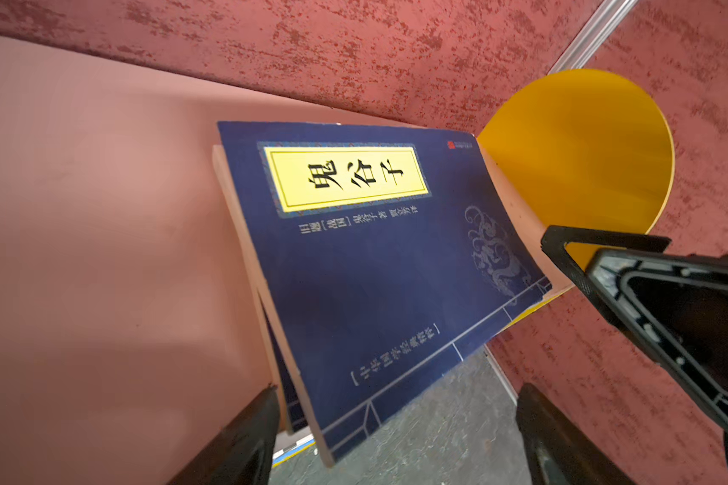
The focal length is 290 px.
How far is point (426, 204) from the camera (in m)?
0.175
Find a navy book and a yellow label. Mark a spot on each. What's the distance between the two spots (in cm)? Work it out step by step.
Navy book: at (394, 270), depth ~ 14.0 cm
Yellow label: at (320, 176), depth ~ 14.0 cm
Difference across the image ~ 5.6 cm
Depth difference = 14.0 - 14.0 = 0.0 cm
Total distance = sqrt(difference across the image**2 + depth difference**2) = sqrt(5.6**2 + 0.0**2) = 5.6 cm
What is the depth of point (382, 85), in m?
0.375
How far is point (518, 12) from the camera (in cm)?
40.3
